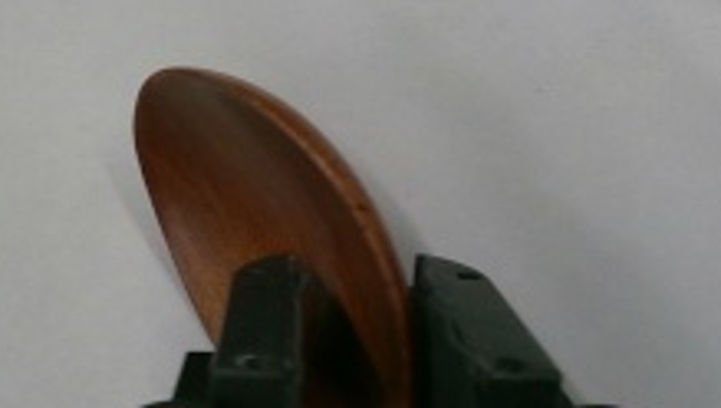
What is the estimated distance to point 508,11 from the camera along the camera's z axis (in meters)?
0.142

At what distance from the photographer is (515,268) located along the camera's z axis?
0.392 feet

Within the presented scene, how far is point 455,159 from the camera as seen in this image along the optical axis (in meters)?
0.128

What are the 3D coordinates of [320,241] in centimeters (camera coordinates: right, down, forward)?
(-0.5, 0.5, 8.7)

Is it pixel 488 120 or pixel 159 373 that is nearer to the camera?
pixel 159 373

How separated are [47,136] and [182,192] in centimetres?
4.5

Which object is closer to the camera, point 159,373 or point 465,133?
point 159,373

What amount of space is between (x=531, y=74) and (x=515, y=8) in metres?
0.015

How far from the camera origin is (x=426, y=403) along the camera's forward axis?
0.265 ft

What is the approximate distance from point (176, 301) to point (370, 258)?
0.043 m

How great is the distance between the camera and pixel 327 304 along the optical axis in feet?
0.284

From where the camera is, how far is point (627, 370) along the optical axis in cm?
11.3

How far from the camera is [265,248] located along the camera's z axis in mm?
90

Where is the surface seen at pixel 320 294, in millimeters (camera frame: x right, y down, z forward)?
(-5, 11, 87)

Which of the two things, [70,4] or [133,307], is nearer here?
[133,307]

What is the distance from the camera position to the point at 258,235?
0.091 metres

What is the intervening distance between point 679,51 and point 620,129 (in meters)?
0.021

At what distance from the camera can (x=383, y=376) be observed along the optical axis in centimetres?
8.3

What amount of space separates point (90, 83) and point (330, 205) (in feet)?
0.230

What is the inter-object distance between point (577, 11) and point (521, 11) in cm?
1.0

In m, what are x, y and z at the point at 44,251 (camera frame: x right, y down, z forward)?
(-0.055, 0.008, 0.118)
